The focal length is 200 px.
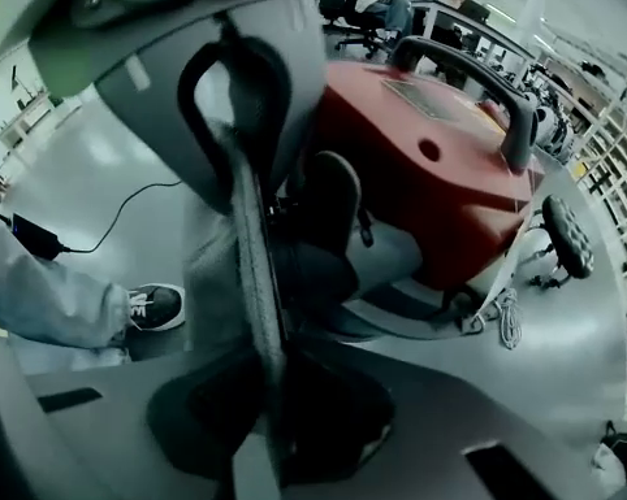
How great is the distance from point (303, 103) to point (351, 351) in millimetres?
115

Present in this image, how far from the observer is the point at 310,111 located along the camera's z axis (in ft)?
0.264

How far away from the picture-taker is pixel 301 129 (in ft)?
0.281

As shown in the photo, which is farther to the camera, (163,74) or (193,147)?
(193,147)

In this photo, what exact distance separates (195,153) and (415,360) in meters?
0.615

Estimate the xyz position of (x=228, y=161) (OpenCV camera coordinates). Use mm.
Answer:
(-41, -44, 85)

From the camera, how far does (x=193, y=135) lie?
59mm

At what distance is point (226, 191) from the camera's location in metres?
0.089

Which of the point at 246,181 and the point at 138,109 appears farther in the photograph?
the point at 246,181

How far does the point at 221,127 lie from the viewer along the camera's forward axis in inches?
3.69

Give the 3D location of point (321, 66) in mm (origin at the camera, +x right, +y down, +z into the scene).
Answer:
(7, -79, 66)

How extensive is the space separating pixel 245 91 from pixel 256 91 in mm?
10

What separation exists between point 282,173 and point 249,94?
4.7 centimetres

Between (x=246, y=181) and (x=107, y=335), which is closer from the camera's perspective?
(x=246, y=181)

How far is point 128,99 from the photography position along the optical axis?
1.42 inches

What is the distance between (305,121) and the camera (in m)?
0.083

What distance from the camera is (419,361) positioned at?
47.4 cm
